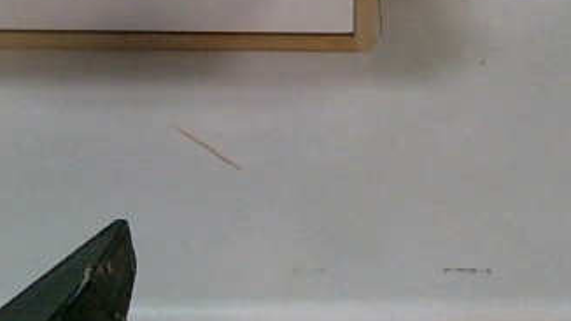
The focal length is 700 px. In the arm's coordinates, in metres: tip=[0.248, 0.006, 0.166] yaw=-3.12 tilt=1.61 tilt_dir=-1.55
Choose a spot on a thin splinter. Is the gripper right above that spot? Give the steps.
Thin splinter: at (205, 146)
Where the gripper would land: below the image
Offset right in the image: about -0.087 m
Offset up in the image: about 0.237 m
Image right, in the arm's axes = (cos(yaw), sin(yaw)) = (cos(-3.12), sin(-3.12)) = (-1.000, -0.022)
Image up, in the arm's axes = (-sin(yaw), cos(yaw)) = (0.022, -1.000)
Move = offset right * image right + offset up * image up = -0.087 * (-1.000, -0.022) + 0.237 * (0.022, -1.000) = (0.092, -0.235) m
New position = tip + move = (0.248, 0.006) + (0.092, -0.235) = (0.340, -0.229) m
Distance to move = sqrt(0.092^2 + (-0.235)^2) = 0.252 m
Lined up (within 0.02 m)? 0.252 >= 0.02, so no
